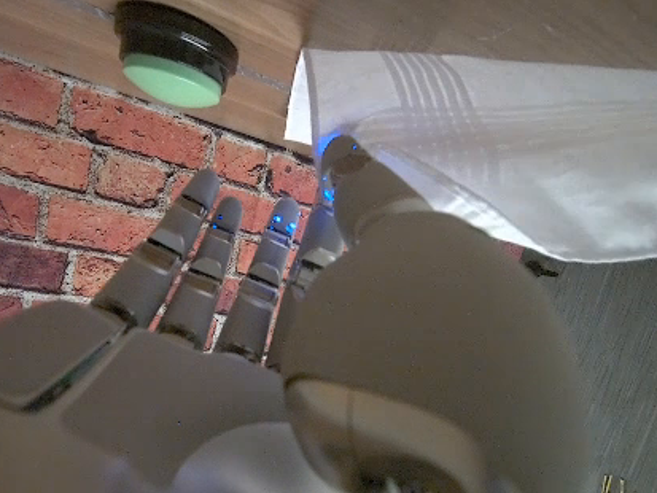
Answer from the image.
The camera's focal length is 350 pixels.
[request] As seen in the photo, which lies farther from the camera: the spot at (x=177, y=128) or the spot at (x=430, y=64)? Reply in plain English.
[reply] The farther one is the spot at (x=177, y=128).
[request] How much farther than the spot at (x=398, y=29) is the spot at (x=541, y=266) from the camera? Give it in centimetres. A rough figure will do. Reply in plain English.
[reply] Depth difference is 171 centimetres.
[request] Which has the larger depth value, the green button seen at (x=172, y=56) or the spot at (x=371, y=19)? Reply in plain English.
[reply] The green button seen at (x=172, y=56), by depth.
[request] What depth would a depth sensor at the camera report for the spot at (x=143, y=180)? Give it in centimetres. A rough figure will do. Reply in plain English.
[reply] Roughly 48 centimetres from the viewpoint.
